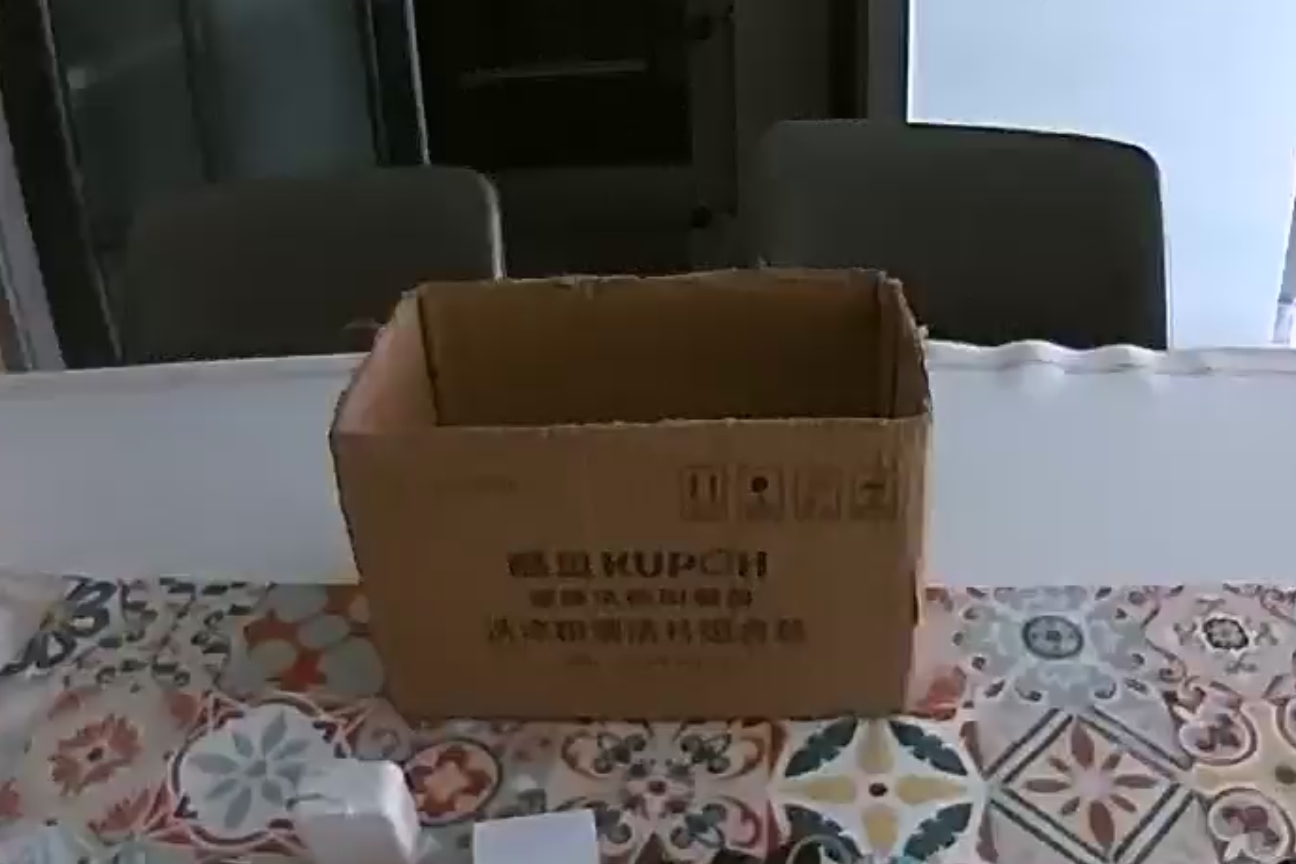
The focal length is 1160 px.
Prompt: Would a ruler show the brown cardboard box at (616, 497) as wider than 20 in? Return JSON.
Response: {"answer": false}

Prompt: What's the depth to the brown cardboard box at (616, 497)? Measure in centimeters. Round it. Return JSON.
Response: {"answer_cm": 44}

